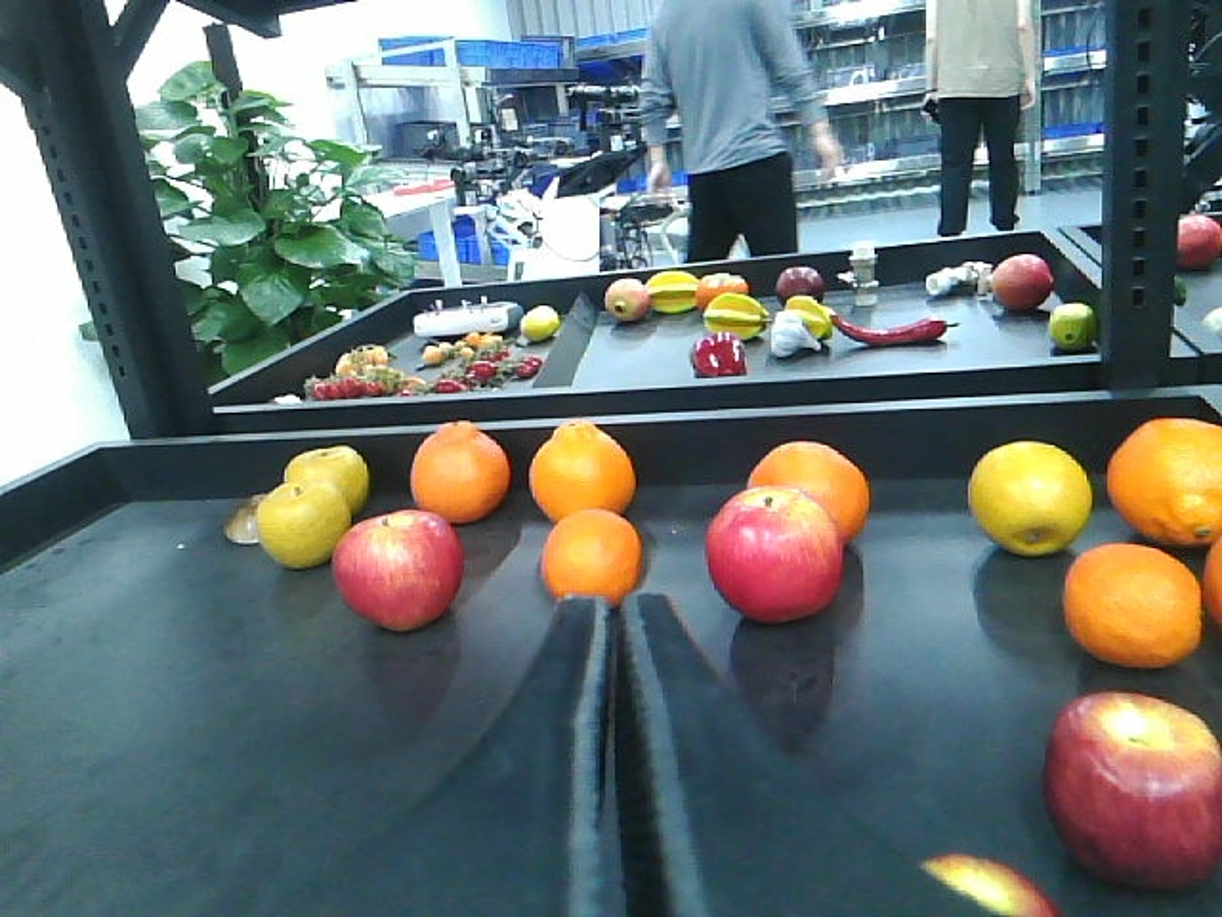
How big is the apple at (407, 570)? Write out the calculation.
True size ~ 9.6 cm
Opposite edges: (333, 570), (463, 570)
Size in the image = 463 - 333 = 130 px
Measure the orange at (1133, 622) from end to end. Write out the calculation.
True size ~ 7.0 cm
Opposite edges: (1133, 545), (1133, 665)
Size in the image = 665 - 545 = 120 px
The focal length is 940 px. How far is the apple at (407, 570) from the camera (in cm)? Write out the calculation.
Depth = focal length * true size / size in the image = 940 * 9.6 / 130 = 69.4 cm
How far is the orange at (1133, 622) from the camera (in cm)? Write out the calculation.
Depth = focal length * true size / size in the image = 940 * 7.0 / 120 = 54.8 cm
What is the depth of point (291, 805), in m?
0.553
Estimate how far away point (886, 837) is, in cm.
46.8
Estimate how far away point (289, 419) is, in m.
1.128
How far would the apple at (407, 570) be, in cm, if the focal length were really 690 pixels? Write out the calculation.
Depth = focal length * true size / size in the image = 690 * 9.6 / 130 = 51.0 cm
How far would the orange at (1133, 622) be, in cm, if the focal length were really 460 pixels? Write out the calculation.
Depth = focal length * true size / size in the image = 460 * 7.0 / 120 = 26.8 cm
